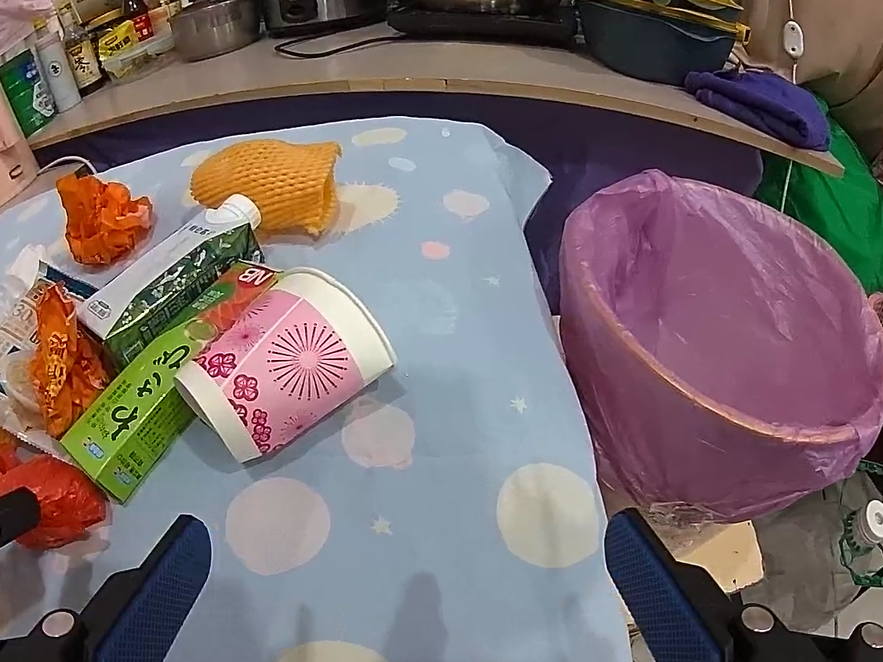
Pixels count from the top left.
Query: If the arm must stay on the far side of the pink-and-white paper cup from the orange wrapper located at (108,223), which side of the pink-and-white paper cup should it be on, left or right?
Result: right
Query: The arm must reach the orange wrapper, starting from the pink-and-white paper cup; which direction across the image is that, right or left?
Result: left
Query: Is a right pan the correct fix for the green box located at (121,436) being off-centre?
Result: no
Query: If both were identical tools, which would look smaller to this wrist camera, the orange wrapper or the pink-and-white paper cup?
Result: the orange wrapper
